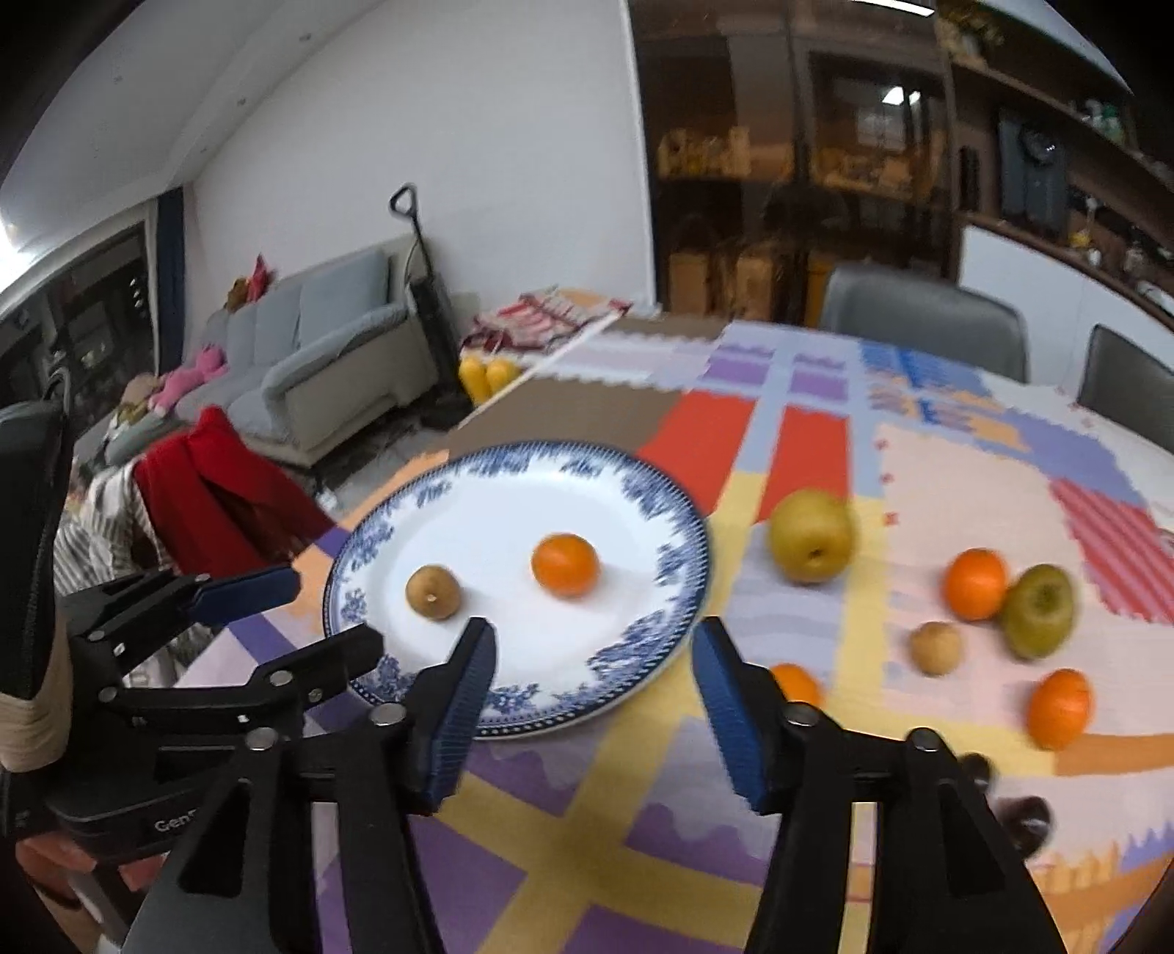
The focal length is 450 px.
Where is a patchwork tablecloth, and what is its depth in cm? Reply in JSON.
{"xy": [588, 830], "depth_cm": 13.8}
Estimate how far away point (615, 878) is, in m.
0.122
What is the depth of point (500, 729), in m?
0.160
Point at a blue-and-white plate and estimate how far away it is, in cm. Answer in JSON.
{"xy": [661, 506], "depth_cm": 26.5}
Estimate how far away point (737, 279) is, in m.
1.179
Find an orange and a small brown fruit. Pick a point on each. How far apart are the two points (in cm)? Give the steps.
Orange: pixel (566, 563), depth ≈ 21.4 cm
Small brown fruit: pixel (434, 591), depth ≈ 21.3 cm
Gap across the image ≈ 6.8 cm
Depth gap = 21.4 − 21.3 = 0.1 cm
Distance = √(gap across the image² + depth gap²) = √(6.8² + 0.1²) = 6.8 cm
